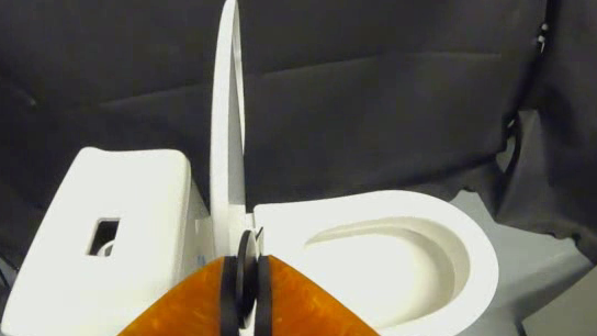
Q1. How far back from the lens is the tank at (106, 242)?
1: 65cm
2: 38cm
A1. 2

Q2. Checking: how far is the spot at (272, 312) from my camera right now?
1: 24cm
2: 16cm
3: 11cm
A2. 3

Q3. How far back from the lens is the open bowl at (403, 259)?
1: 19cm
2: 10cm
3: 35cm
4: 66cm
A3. 4

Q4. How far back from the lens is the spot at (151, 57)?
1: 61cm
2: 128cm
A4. 1

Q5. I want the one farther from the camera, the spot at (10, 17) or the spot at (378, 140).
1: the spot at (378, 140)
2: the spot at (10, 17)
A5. 1

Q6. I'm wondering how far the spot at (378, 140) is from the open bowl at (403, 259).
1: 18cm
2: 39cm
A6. 2

